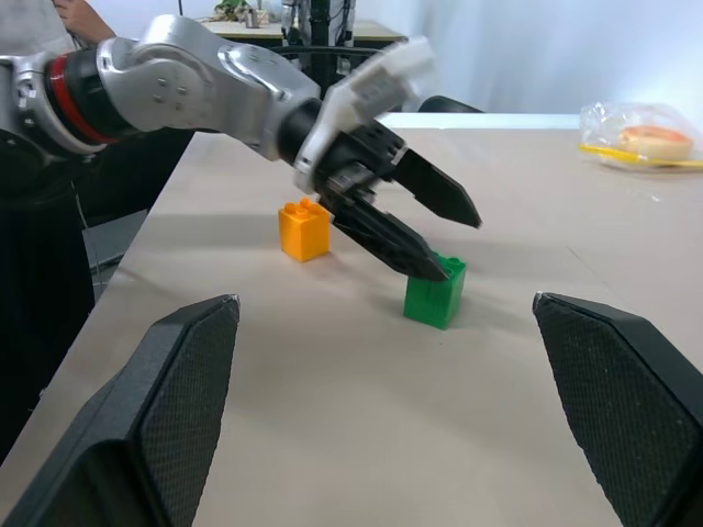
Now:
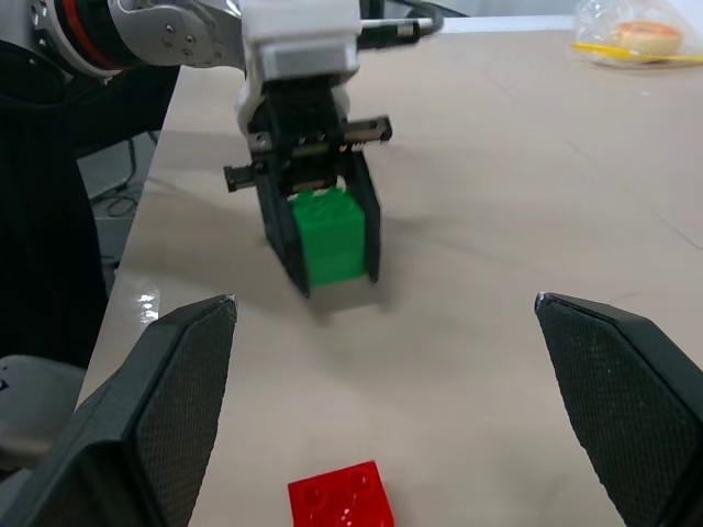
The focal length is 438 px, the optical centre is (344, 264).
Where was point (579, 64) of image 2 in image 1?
[586, 164]
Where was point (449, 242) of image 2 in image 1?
[433, 366]
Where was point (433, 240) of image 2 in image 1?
[414, 363]
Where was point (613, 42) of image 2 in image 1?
[620, 146]
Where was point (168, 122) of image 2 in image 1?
[158, 204]
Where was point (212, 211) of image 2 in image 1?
hidden
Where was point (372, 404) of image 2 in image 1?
out of view
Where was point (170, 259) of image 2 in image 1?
hidden
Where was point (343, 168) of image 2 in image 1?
moved
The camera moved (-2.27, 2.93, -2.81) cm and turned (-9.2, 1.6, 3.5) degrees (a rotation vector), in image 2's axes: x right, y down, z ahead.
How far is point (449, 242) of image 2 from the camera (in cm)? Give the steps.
In image 1: (433, 366)
Lens distortion: small
With the camera's turn undone = (433, 366) rotated by (9.2, -1.6, -3.5) degrees = (422, 289)
Shift in y = 289 − 242 = 47 px
Pixels from centre = 289 − 264 = 25 px
Depth = (focal length × move down − pixels from centre × move ahead) / shift = (438 × 2.93 − 25 × (-2.81)) / 47 = (1283.34 − (-70.25)) / 47 = 1353.59 / 47 = 28.8 cm
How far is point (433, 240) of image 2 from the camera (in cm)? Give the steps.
In image 1: (414, 363)
Lens distortion: small
With the camera's turn undone = (414, 363) rotated by (9.2, -1.6, -3.5) degrees = (404, 287)
Shift in y = 287 − 240 = 47 px
Pixels from centre = 287 − 264 = 23 px
Depth = (focal length × move down − pixels from centre × move ahead) / shift = (438 × 2.93 − 23 × (-2.81)) / 47 = (1283.34 − (-64.63)) / 47 = 1347.97 / 47 = 28.7 cm
